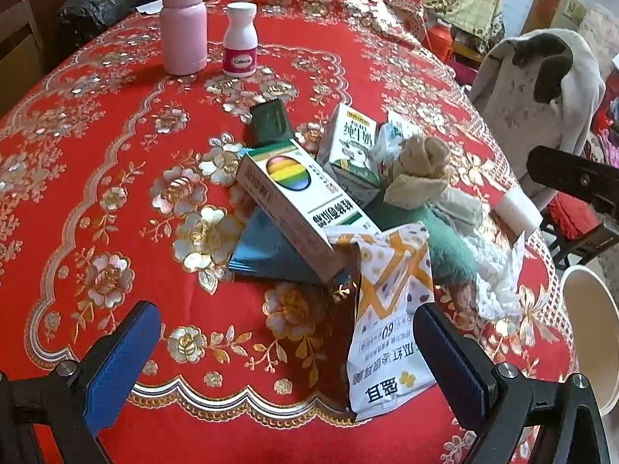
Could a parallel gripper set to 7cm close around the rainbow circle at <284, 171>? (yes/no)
Yes.
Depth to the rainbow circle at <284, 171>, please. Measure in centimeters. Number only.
20.6
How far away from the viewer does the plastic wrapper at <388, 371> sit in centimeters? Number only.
17.4
